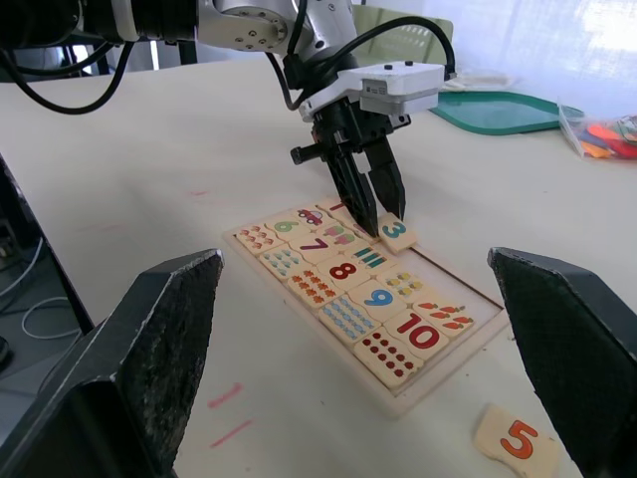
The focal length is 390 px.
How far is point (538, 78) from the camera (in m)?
0.765
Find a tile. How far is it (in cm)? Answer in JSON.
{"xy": [383, 354], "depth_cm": 23.5}
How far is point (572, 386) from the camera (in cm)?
7.0
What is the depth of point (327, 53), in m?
0.303
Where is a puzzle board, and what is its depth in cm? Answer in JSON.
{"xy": [401, 319], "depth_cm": 26.0}
